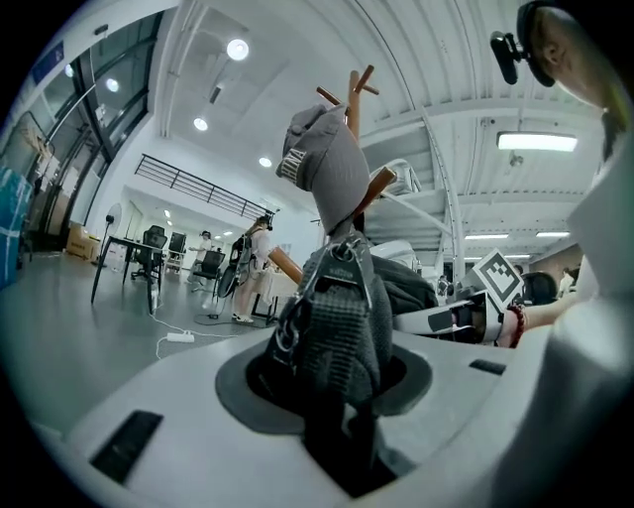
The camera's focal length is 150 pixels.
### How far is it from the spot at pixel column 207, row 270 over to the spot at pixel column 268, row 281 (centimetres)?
Roughly 201.6 cm.

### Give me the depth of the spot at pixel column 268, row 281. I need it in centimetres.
Approximately 180.9 cm.

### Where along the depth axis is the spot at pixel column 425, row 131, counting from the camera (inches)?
I'd say 21.9 in.

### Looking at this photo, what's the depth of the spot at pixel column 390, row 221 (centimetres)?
82.4 cm or so.

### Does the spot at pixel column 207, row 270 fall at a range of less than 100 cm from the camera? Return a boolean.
false

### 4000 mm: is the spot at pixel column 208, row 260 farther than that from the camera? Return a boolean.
false

